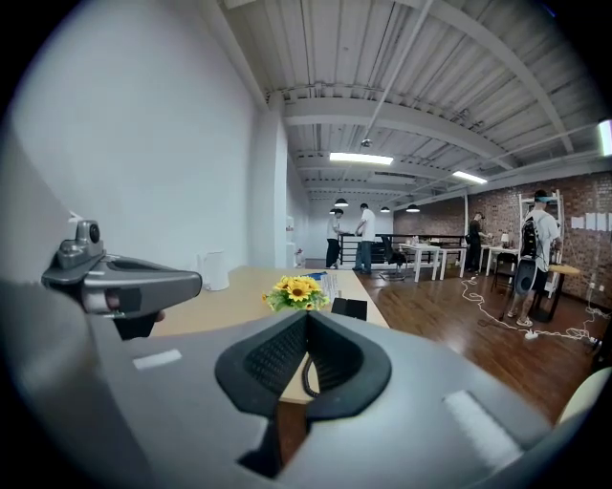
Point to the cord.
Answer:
[305,378]

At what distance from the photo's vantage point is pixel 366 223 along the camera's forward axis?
3.163 m

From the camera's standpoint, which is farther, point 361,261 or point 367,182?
point 367,182

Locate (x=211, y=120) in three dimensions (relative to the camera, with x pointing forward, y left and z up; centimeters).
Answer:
(71.7, 68.7, 82.4)

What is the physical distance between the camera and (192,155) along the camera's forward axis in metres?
0.639

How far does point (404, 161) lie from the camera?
321.5 centimetres

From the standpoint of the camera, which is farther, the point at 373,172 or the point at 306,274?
the point at 373,172

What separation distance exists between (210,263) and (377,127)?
3.091 m

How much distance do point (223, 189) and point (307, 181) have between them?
4.282m

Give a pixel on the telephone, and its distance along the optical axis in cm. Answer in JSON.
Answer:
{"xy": [350, 309], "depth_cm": 43.6}

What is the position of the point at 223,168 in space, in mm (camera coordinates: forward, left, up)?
(953, 673, 543)

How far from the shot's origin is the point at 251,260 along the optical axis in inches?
57.39

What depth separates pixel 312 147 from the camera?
2.956 m

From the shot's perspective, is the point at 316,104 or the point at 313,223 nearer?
the point at 316,104

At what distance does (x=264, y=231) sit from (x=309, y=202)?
394.2 cm

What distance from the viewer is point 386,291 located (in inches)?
89.11

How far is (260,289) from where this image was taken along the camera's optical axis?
0.765 m

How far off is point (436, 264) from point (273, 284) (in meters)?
3.422

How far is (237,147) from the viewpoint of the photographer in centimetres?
110.1
